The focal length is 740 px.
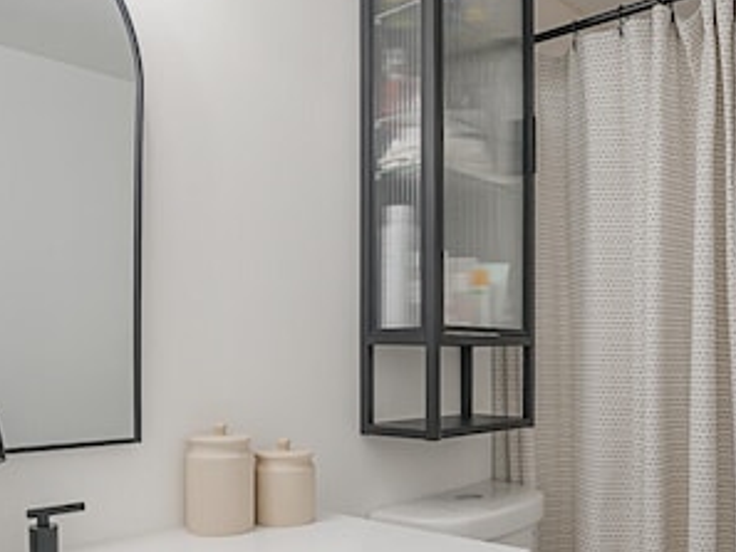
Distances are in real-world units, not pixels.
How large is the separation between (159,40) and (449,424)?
90cm

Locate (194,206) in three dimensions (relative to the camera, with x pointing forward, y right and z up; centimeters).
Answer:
(126, -29, 11)

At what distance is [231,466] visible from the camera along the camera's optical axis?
1.14m

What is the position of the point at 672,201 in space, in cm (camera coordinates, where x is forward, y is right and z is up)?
(168, 68, 16)

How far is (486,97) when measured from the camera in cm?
165

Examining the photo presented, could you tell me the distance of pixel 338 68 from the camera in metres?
1.53

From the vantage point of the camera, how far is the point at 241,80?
135cm

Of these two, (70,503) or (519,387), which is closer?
(70,503)

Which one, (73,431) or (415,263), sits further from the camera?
(415,263)

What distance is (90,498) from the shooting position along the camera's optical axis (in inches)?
41.9

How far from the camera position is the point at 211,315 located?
1261mm

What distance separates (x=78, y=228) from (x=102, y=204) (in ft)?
0.18

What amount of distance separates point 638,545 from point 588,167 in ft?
2.91

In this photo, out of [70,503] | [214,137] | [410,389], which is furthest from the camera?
[410,389]

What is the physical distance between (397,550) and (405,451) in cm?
57

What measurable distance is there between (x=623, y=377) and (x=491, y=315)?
370 millimetres

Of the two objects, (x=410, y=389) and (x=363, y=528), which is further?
(x=410, y=389)

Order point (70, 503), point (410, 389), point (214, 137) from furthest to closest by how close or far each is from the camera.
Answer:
1. point (410, 389)
2. point (214, 137)
3. point (70, 503)

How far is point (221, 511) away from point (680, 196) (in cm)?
122

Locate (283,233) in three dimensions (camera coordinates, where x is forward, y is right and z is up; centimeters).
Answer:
(139, -15, 7)

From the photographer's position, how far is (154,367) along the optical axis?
3.84 ft

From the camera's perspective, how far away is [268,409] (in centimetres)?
132

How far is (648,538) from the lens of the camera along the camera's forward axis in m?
1.58
